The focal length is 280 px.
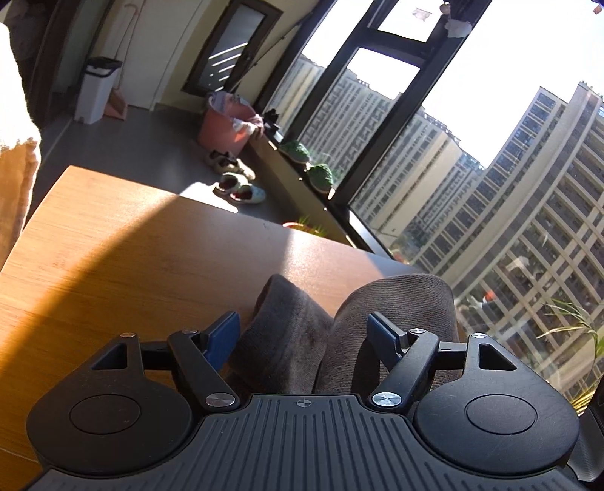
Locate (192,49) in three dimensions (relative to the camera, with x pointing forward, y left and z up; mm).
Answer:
(1683, 868, 1585)

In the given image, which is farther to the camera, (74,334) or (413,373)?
(74,334)

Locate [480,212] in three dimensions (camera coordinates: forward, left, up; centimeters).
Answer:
(102.8, -75.2, 16.6)

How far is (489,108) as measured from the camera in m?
0.95

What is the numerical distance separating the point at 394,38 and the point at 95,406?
69.80 inches

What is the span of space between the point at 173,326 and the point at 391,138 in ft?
4.52

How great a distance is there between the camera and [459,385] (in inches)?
2.38

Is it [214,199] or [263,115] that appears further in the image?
[263,115]

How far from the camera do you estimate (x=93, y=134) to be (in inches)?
47.09

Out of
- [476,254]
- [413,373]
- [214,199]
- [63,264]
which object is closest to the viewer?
[413,373]

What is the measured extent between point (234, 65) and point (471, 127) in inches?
75.32

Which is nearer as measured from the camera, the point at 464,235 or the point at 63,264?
the point at 63,264

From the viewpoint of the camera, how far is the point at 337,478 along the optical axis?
0.128 feet

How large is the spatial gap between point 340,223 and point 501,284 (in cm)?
83.5

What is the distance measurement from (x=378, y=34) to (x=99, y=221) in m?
1.79

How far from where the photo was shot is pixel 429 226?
3.921ft

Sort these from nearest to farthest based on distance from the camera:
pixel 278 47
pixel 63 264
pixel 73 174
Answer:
pixel 63 264 → pixel 73 174 → pixel 278 47

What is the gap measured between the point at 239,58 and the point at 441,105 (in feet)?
5.62

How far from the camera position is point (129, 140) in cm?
136.5

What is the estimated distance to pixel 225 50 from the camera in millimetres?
1827

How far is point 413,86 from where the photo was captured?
44.68 inches

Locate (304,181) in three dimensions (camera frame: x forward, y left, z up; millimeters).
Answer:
(1624, -9, 405)

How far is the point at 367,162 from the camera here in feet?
4.48
